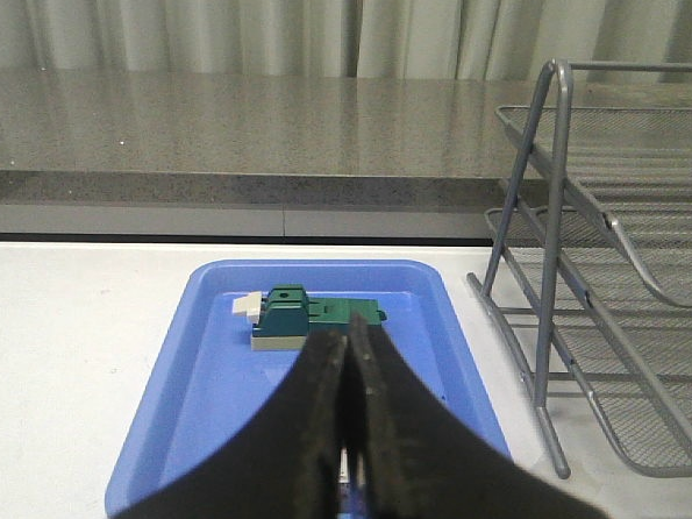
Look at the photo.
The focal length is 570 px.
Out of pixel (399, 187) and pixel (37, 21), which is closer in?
Pixel (399, 187).
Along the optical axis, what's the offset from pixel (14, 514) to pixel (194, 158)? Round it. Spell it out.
Thirteen inches.
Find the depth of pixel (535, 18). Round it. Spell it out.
Forty-seven inches.
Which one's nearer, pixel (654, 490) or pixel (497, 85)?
Pixel (654, 490).
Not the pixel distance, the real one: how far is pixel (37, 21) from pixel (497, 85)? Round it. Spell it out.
Thirty-seven inches.
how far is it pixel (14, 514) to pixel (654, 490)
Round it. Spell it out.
Seventeen inches.
